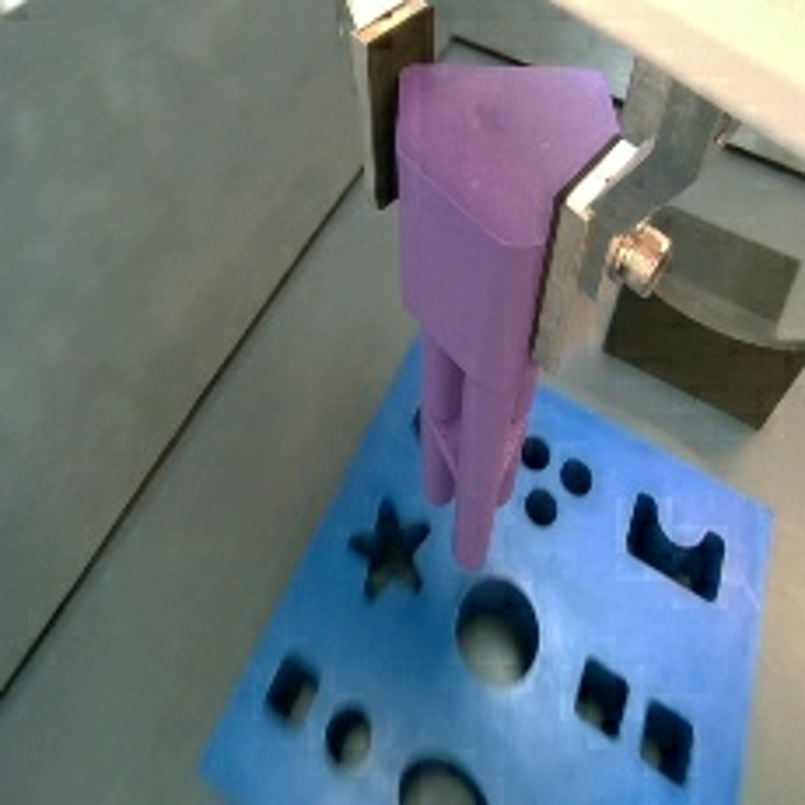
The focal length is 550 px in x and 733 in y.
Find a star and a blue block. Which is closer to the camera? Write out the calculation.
Star: at (390, 547), depth ≈ 34.0 cm
Blue block: at (628, 582), depth ≈ 29.1 cm
Depths: 29.1 < 34.0
Closer: blue block
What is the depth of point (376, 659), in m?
0.27
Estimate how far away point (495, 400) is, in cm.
17.0
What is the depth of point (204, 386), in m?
0.40
